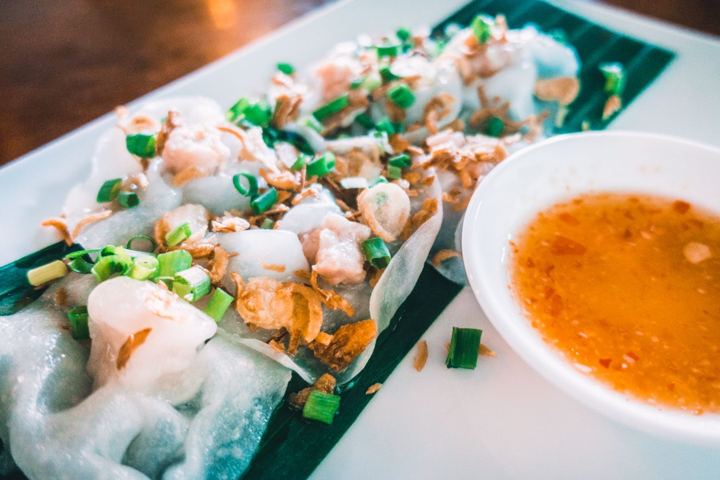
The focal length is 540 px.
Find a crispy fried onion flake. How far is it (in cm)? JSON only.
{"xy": [280, 307], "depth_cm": 10.5}
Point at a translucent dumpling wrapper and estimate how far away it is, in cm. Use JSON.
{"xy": [354, 293], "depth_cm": 11.6}
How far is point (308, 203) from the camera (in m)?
0.124
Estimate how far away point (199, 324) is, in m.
0.096
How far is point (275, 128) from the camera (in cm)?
15.6
